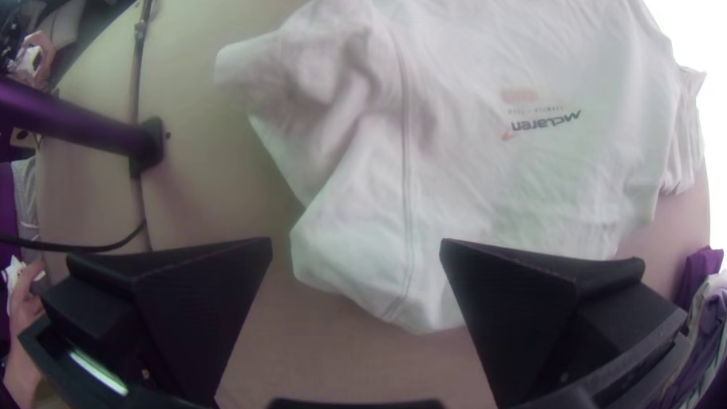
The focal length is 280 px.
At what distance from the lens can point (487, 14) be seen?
0.579 ft

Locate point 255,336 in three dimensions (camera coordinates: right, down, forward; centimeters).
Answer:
(-8.3, 10.6, 18.6)

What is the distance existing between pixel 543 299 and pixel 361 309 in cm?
14.6

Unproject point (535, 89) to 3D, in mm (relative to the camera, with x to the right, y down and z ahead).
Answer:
(139, -87, 174)

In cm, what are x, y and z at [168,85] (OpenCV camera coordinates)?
(-18.5, -10.7, 19.3)

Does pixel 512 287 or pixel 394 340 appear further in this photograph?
pixel 394 340

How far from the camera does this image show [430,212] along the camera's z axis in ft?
0.506

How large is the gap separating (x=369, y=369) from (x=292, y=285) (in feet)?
0.286

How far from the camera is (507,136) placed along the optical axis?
0.577 ft

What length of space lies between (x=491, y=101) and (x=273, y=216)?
7.05 inches

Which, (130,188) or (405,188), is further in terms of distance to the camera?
(130,188)

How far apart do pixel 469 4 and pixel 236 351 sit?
35.5cm

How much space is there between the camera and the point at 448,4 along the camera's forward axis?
0.178m

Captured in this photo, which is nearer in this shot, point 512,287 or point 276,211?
point 512,287

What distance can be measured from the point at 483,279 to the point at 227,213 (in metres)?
0.177

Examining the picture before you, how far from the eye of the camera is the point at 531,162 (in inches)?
6.91

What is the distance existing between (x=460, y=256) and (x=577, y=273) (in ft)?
0.160

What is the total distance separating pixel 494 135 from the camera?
175 millimetres

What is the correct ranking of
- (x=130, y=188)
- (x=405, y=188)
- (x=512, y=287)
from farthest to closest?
(x=130, y=188) → (x=405, y=188) → (x=512, y=287)

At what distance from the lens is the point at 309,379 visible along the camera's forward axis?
184 millimetres

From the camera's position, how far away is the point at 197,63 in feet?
0.626

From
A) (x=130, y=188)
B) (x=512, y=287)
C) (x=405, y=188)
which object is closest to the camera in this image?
(x=512, y=287)

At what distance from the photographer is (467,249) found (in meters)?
0.089
